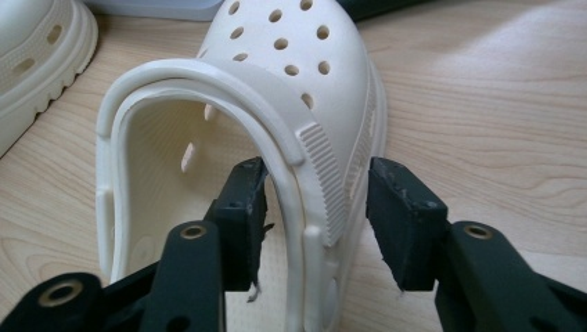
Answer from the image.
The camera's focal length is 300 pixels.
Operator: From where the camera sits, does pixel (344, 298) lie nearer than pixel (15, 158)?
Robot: yes
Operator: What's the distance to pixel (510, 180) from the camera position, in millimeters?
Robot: 156mm
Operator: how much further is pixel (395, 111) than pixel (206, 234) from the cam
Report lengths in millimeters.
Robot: 120mm
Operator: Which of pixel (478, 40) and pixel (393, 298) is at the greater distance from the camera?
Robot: pixel (478, 40)
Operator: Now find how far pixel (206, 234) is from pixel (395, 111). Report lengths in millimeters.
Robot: 154mm
